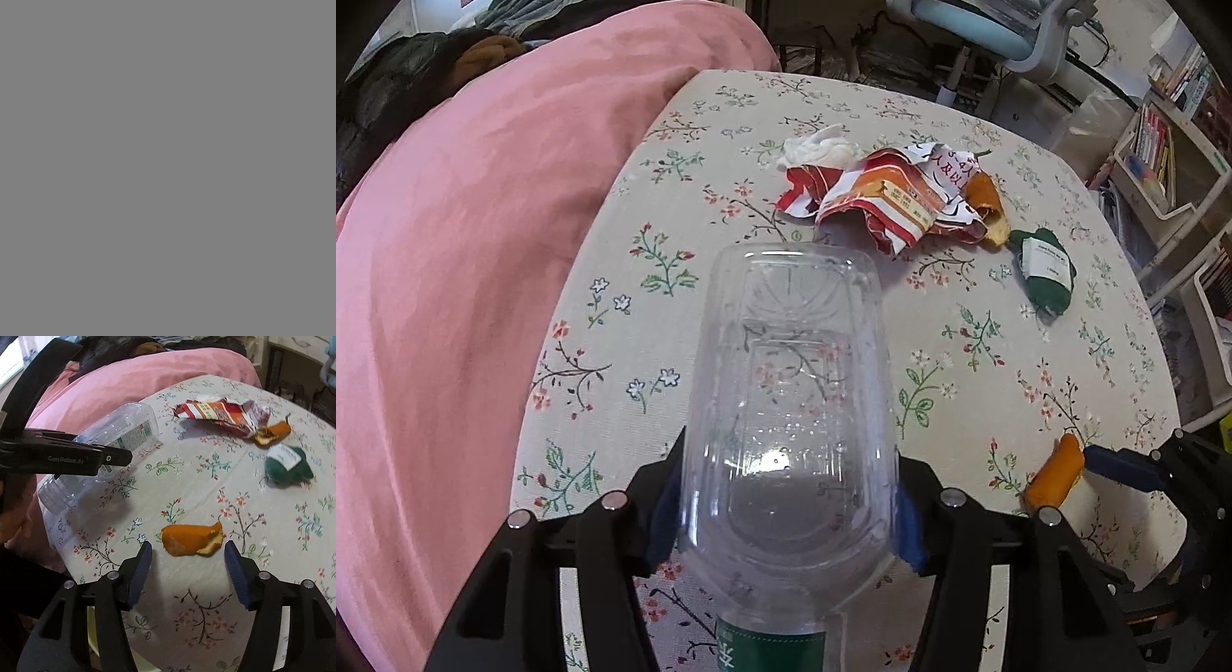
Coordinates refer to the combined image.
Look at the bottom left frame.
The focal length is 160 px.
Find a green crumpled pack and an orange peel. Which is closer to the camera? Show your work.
Green crumpled pack: pixel (286, 465), depth ≈ 14.0 cm
Orange peel: pixel (192, 539), depth ≈ 11.1 cm
Compare the depths: 11.1 < 14.0
Closer to the camera: orange peel
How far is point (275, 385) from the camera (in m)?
0.863
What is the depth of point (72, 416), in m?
0.219
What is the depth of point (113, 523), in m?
0.143
